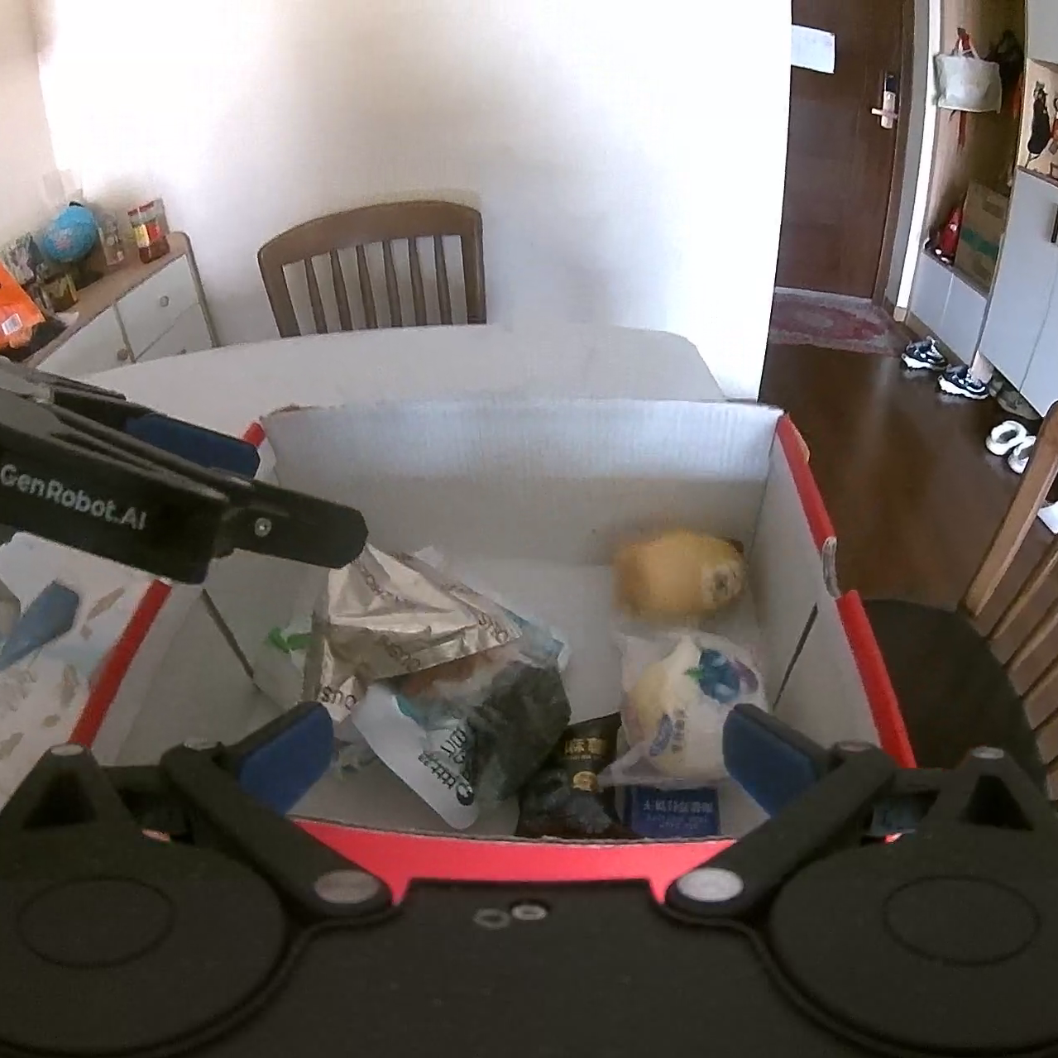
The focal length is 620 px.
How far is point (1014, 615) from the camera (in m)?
0.62
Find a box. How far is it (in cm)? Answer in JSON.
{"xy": [817, 529], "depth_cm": 23.3}
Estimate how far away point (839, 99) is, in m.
1.89
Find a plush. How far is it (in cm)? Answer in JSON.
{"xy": [678, 572], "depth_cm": 29.8}
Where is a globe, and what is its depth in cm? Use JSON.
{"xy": [67, 232], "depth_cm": 94.0}
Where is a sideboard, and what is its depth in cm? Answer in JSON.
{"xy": [147, 305], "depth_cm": 101.7}
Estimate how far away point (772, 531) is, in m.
0.31
